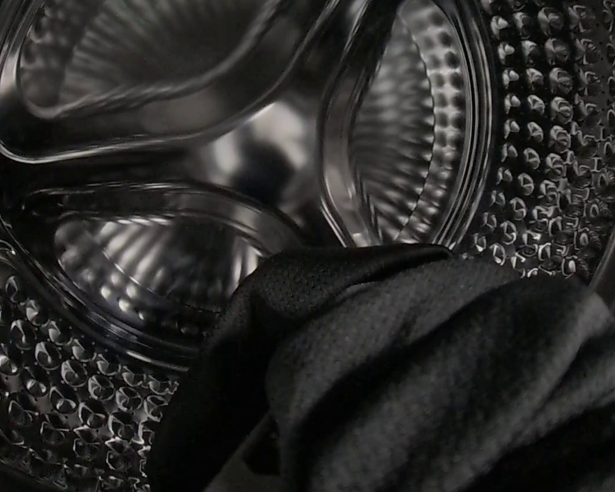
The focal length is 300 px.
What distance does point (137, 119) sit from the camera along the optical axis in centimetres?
20.3

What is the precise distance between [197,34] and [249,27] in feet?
0.13

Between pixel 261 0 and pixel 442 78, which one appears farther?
pixel 442 78

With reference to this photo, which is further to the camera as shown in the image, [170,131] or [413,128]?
[413,128]

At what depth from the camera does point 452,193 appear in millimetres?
323

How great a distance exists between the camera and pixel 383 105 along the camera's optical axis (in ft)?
0.84

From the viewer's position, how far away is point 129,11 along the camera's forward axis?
0.567 ft

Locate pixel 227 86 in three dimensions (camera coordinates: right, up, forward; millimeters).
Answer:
(-61, 114, 199)

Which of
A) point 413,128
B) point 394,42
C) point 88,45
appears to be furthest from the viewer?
point 413,128

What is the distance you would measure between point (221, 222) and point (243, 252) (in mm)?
37

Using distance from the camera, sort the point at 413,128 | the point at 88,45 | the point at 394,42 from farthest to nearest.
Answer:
1. the point at 413,128
2. the point at 394,42
3. the point at 88,45

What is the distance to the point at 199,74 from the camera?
0.20m

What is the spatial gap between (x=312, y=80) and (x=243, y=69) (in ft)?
0.17

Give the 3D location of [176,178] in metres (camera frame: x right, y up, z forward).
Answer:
(-0.104, 0.051, 0.228)

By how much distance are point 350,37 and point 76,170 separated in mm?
249

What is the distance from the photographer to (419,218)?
0.33 metres

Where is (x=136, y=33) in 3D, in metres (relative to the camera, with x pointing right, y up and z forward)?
(-0.136, 0.155, 0.181)

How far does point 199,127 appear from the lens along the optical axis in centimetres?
21.0

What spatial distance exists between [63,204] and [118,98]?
0.10 meters

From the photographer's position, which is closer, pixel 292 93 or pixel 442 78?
pixel 292 93

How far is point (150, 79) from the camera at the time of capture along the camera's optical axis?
0.19 metres

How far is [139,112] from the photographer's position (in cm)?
20.1

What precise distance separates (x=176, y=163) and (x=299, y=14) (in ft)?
0.49
